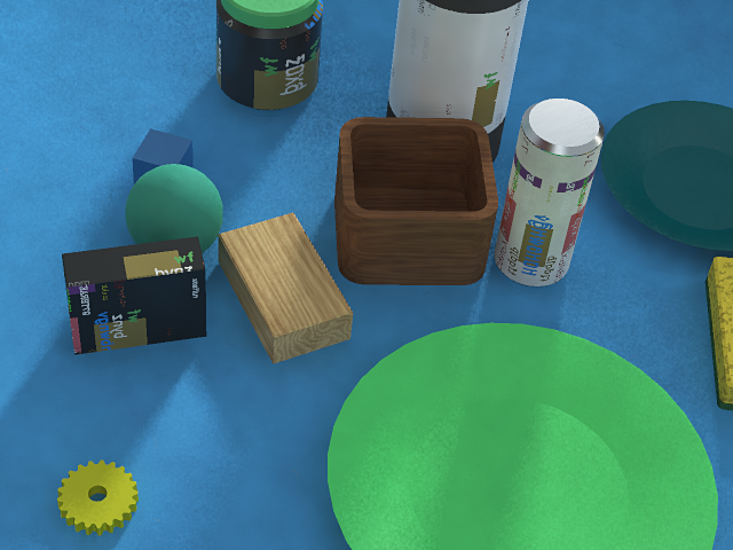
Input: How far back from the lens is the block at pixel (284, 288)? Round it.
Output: 96 centimeters
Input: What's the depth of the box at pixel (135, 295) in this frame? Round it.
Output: 92 centimeters
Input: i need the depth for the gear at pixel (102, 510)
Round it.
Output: 86 centimeters
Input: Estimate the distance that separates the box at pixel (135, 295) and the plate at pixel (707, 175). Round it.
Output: 45 centimeters
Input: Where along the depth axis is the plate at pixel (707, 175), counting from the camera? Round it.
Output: 110 centimeters
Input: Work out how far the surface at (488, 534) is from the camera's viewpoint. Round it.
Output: 88 centimeters
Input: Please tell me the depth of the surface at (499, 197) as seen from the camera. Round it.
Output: 107 centimeters
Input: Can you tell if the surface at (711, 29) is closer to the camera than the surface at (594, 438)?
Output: nope
